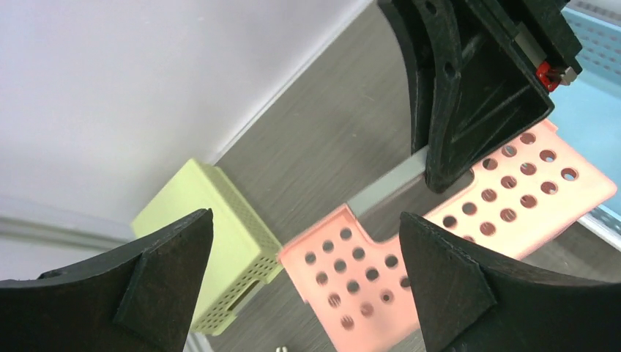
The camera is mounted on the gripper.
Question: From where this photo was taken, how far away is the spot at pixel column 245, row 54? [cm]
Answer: 62.6

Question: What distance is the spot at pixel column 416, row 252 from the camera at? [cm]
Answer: 12.3

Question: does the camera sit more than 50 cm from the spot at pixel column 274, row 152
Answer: Yes

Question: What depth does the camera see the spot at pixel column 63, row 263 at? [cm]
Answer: 57.0

